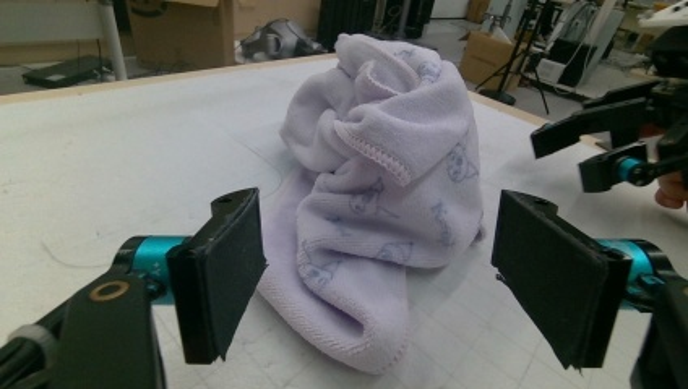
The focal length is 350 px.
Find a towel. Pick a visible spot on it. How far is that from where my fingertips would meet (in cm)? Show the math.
Where the fingertips would meet: pixel (374, 217), depth ≈ 11.4 cm
Towel: pixel (374, 214), depth ≈ 18.2 cm
Ahead = object depth - fingertip depth = 18.2 - 11.4 = 6.8 cm
Right of the fingertips ≈ 0.6 cm
Down from the fingertips ≈ 0.3 cm
Straight-line distance = √(ahead² + right² + down²) = √(6.8² + 0.6² + 0.3²) = 6.8 cm
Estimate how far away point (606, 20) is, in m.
2.697
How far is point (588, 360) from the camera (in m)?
0.071
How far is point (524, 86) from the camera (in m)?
2.879
